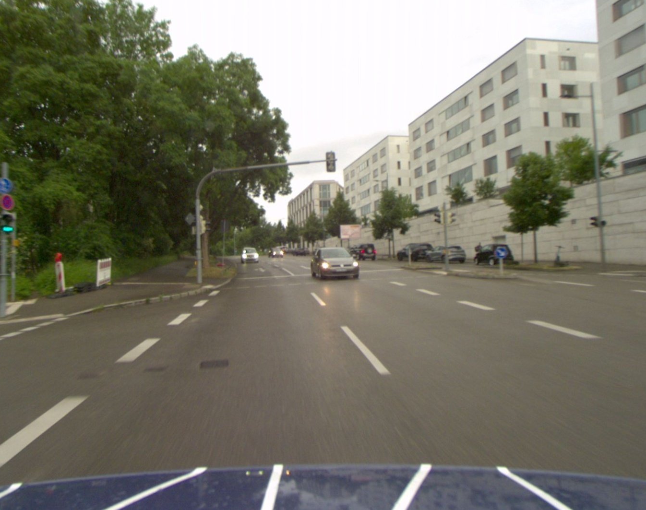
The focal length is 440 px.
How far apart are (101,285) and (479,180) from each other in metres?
39.7

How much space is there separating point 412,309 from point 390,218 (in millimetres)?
38596

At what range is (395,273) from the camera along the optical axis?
890 inches

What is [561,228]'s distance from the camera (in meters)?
35.2

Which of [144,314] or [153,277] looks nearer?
[144,314]

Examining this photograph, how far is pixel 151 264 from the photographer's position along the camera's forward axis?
31531 millimetres

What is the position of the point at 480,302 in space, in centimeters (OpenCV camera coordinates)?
(396, 120, 1182)

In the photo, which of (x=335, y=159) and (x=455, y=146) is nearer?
(x=335, y=159)

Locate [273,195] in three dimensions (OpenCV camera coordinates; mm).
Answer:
(-4124, -4614, 33843)

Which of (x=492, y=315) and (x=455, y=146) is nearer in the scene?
(x=492, y=315)

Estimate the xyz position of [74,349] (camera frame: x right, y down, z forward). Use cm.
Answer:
(-447, 168, 738)

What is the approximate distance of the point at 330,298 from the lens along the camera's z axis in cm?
1321

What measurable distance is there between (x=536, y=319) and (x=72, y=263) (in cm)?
1708

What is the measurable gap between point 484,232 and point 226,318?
38.3 m

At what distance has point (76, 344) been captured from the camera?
781 cm

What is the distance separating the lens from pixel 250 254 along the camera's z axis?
4409cm

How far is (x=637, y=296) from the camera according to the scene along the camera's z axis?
1271 centimetres

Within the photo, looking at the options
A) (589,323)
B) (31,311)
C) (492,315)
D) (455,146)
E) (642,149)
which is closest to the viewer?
(589,323)

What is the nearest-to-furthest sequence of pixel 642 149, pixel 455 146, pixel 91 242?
1. pixel 91 242
2. pixel 642 149
3. pixel 455 146

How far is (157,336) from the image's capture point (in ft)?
27.4

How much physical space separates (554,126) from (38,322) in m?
47.7

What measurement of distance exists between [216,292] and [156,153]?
1308cm

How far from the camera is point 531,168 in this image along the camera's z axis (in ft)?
91.3
